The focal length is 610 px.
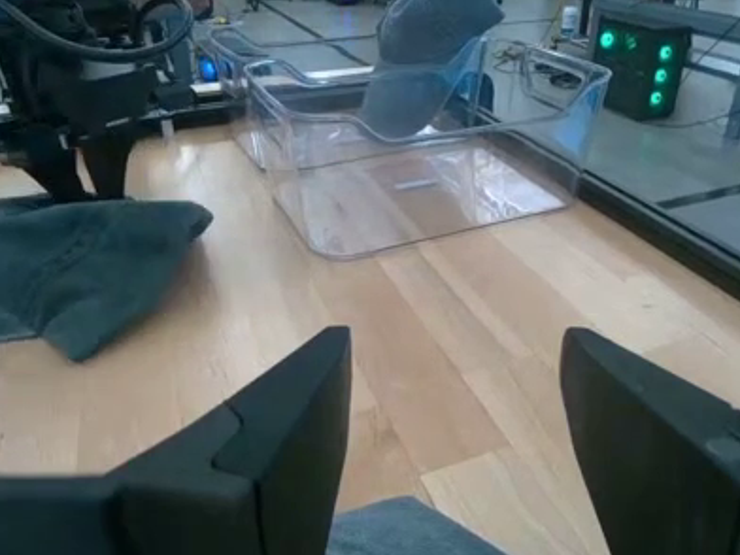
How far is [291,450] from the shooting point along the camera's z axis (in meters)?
0.068

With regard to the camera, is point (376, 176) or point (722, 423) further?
point (376, 176)

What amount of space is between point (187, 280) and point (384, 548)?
0.947 feet

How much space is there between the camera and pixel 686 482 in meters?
0.068

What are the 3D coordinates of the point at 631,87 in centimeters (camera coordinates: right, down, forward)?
(148.5, -107.6, 338.1)

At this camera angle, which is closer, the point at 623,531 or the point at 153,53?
the point at 623,531

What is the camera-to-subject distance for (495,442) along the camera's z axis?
29.1cm

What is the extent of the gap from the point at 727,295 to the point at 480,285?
0.523ft

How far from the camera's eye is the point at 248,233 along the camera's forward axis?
18.78 inches

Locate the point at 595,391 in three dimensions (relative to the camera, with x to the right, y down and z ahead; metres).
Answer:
(0.034, 0.017, 0.090)

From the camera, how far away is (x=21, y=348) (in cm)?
36.4

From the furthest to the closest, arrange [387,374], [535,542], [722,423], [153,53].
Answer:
[153,53] > [387,374] > [535,542] > [722,423]

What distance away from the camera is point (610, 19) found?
3397 millimetres

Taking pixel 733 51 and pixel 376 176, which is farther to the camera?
pixel 733 51

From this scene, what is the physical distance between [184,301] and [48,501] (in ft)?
1.240

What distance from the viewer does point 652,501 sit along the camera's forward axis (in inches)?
2.99

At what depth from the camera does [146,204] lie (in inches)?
15.75

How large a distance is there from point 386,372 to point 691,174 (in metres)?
2.872

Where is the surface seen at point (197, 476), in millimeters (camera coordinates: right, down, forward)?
(-16, 19, 59)

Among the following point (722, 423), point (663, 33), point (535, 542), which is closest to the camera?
point (722, 423)

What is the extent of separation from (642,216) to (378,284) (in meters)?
0.210

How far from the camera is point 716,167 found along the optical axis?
2.797 metres

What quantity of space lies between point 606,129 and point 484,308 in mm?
3220
